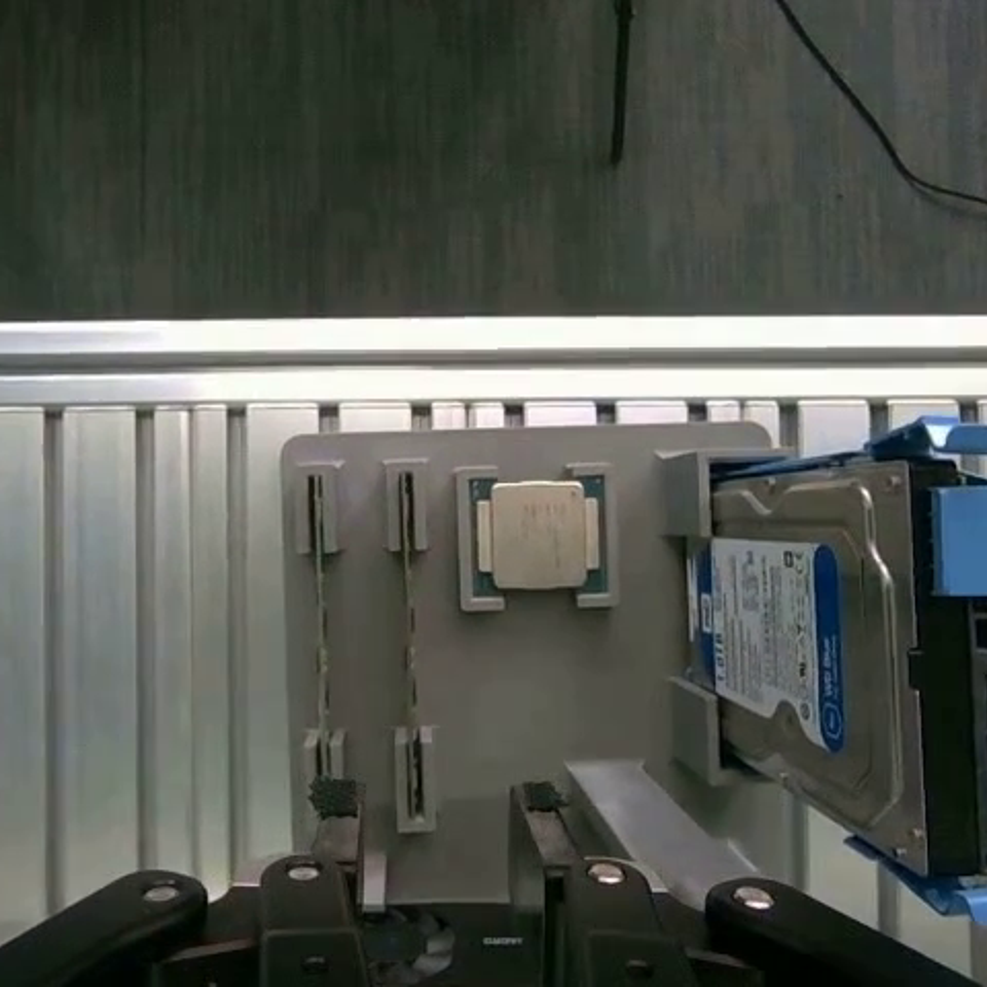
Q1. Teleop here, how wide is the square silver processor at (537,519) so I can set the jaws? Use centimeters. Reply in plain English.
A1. Just about 3.8 centimeters.

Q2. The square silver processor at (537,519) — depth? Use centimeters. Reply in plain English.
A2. I'd estimate 32.7 centimeters.

